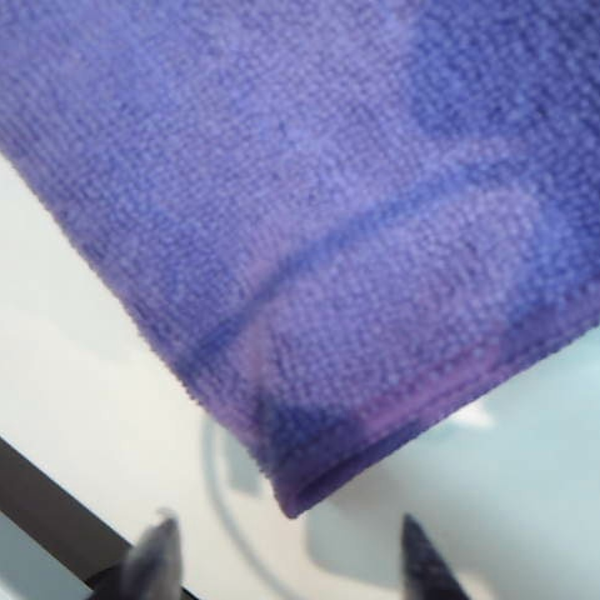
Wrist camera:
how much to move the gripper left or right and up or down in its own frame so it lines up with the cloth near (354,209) Right 1.0 cm and up 4.0 cm.
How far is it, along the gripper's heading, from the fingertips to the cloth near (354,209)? About 3.9 cm.
